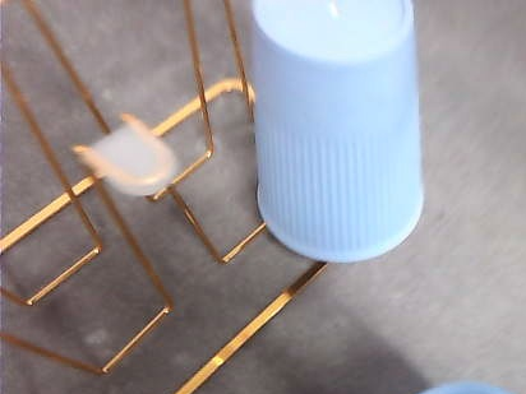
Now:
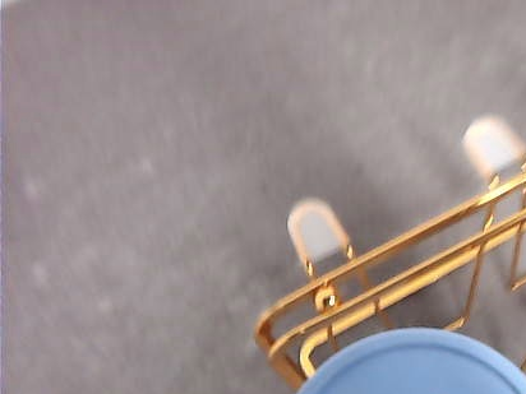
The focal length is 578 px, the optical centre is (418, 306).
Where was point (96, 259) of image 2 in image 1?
out of view
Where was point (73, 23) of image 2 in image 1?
out of view
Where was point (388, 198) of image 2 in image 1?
out of view
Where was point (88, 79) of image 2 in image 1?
out of view
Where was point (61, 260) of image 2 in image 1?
out of view
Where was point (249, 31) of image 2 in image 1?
out of view
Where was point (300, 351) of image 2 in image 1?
out of view
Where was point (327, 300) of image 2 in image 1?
out of view
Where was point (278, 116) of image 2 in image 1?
out of view
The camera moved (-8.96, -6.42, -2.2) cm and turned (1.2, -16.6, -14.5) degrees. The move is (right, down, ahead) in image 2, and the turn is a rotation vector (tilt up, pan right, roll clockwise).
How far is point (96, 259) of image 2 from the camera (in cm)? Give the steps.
Match in image 1: out of view, so can't triangulate
Depth: about 39.9 cm
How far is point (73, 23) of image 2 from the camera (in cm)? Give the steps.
Match in image 1: out of view, so can't triangulate
Depth: about 48.8 cm
